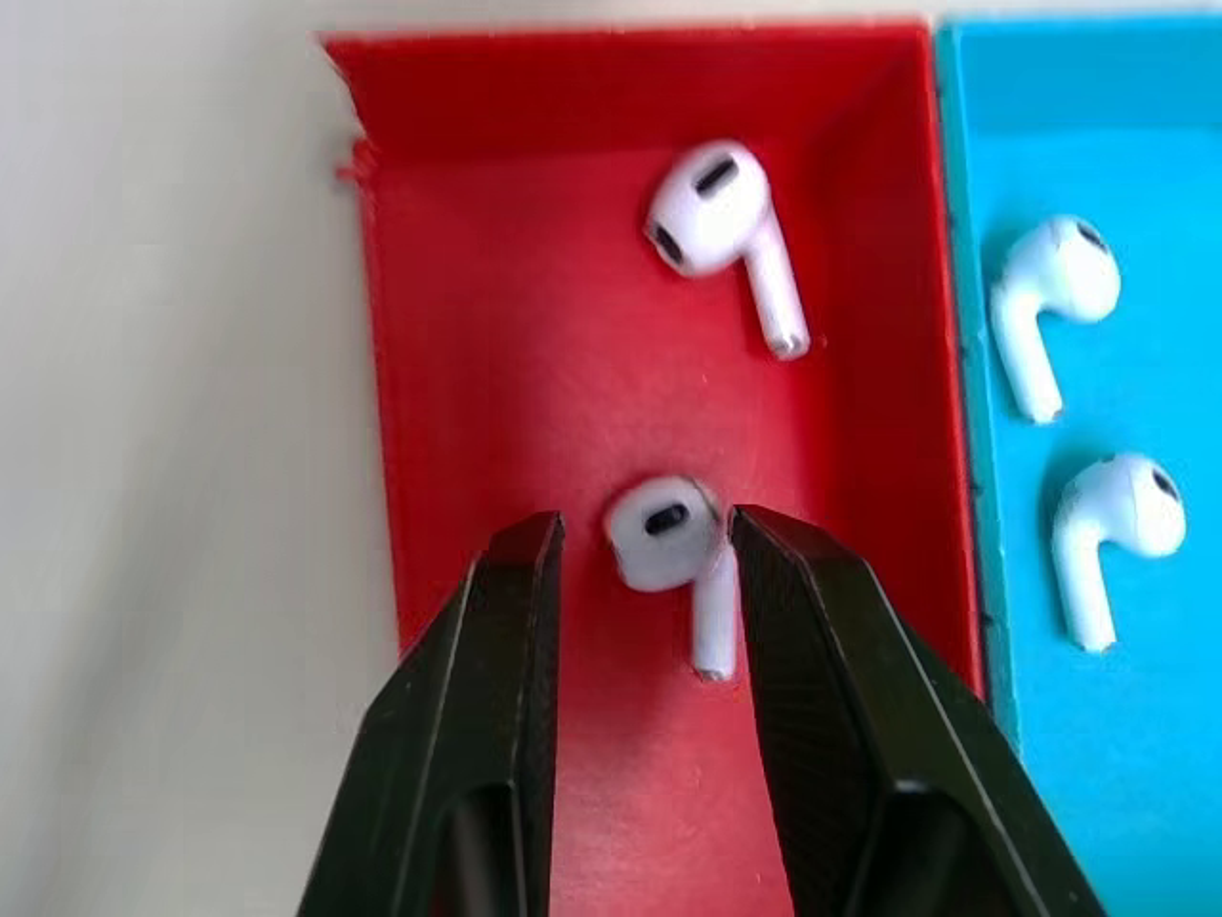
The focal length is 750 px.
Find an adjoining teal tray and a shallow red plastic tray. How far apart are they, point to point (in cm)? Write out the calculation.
Adjoining teal tray: pixel (1138, 772), depth ≈ 13.9 cm
Shallow red plastic tray: pixel (554, 371), depth ≈ 12.4 cm
Difference across the image ≈ 13.2 cm
Depth difference = 13.9 − 12.4 = 1.5 cm
Total distance = √(difference across the image² + depth difference²) = √(13.2² + 1.5²) = 13.3 cm
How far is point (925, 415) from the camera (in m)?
0.110
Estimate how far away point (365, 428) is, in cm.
12.1
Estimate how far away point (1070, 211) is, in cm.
13.6
